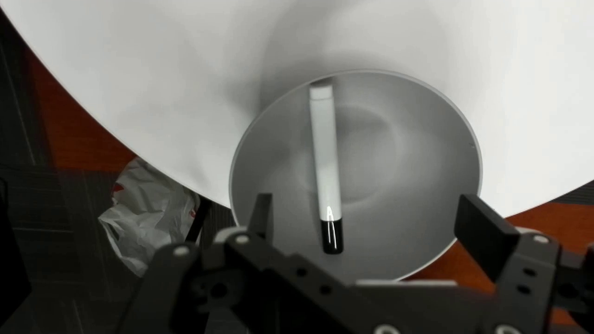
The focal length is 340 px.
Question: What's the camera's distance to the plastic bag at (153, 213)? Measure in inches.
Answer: The plastic bag at (153, 213) sits about 36.2 in away.

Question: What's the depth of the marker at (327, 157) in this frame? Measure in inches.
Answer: It's 10.0 in away.

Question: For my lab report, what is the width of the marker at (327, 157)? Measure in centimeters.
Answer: My estimate is 1.8 cm.

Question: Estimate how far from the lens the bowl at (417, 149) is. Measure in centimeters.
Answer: About 27.3 cm from the camera.

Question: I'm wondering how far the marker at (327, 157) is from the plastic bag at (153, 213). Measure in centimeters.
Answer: It comes to 79.5 cm.

